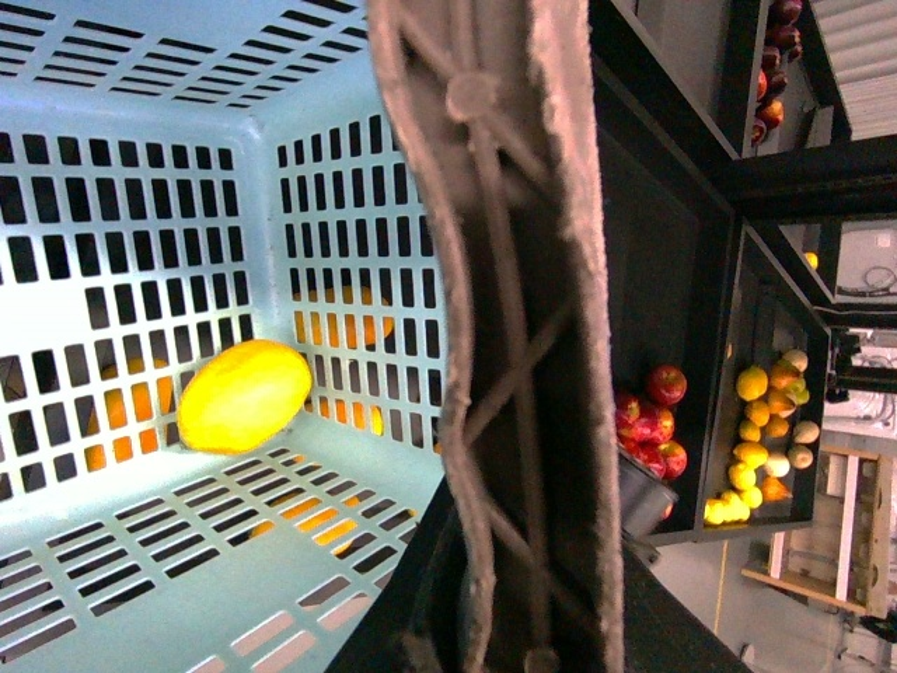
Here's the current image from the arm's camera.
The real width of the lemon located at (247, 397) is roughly 2.2 inches.
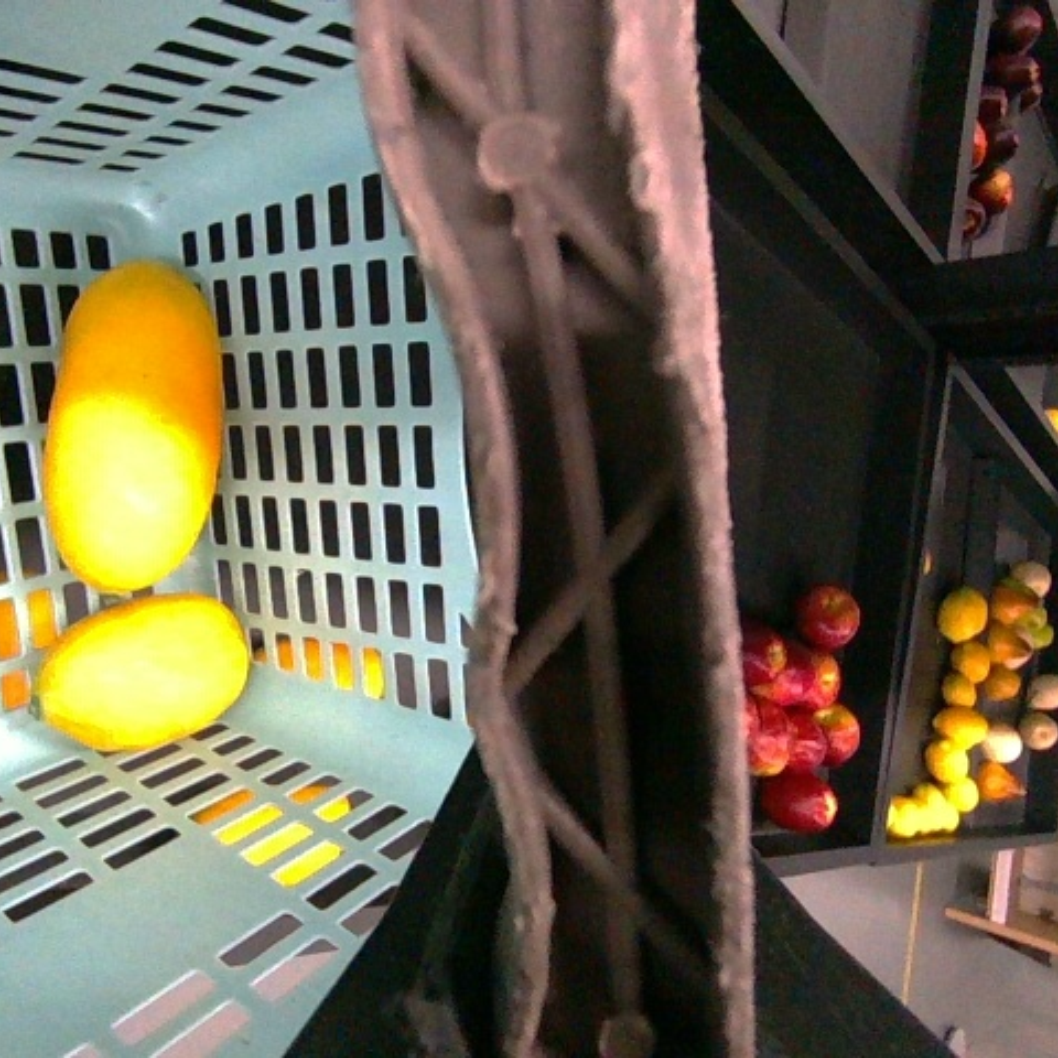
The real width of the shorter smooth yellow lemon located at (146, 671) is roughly 2.0 inches.
